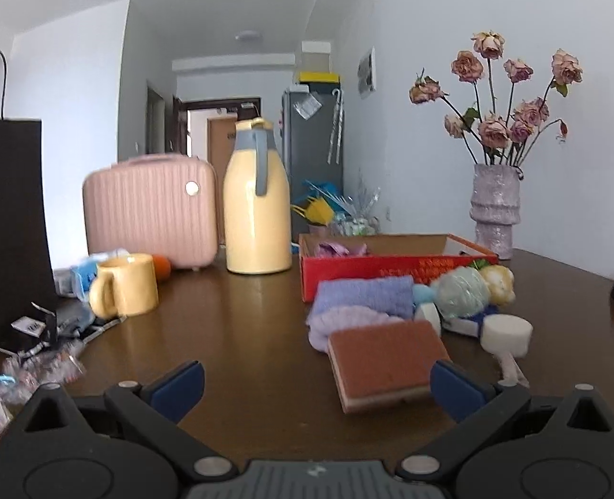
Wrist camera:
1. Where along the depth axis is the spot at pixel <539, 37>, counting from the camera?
0.75m
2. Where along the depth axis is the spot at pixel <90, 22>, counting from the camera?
2.22m
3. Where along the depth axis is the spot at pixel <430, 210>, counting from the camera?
1.62m
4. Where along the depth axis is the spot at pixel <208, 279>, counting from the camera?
0.66m
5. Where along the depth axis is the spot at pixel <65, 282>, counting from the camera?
0.55m
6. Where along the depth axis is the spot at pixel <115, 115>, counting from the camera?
2.45m
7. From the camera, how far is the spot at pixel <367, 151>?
2.56m
